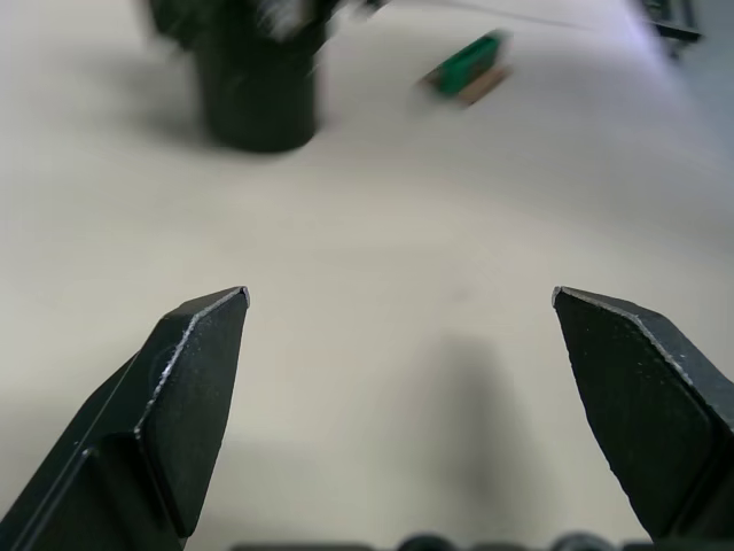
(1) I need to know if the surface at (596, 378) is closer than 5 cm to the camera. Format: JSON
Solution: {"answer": false}
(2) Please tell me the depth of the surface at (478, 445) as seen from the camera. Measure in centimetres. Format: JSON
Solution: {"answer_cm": 10.9}
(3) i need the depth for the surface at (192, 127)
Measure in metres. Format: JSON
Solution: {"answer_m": 0.179}
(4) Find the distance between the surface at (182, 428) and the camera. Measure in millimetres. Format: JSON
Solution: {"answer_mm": 67}
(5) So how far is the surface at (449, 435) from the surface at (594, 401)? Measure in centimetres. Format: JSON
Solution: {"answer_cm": 3.9}
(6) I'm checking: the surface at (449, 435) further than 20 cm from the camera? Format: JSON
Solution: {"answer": false}
